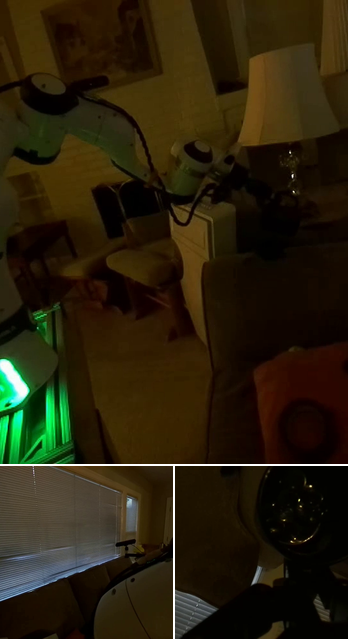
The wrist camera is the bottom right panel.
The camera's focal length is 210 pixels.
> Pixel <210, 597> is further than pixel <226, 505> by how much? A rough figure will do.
Relative to pixel <226, 505>, pixel <210, 597> is further back by 82 mm.
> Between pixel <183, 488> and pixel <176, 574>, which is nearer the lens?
Pixel <176, 574> and pixel <183, 488> differ in depth, and the closer of them is pixel <183, 488>.
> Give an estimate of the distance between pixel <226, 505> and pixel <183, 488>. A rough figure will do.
The direct distance between pixel <226, 505> and pixel <183, 488> works out to 106 mm.
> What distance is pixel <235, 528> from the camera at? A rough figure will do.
Measured from the camera, pixel <235, 528> is 569 mm away.
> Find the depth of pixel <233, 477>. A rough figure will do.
Along the camera's viewing axis, pixel <233, 477> is 506 mm out.
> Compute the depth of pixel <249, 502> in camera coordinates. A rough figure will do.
Pixel <249, 502> lies at roughly 524 mm from the camera.
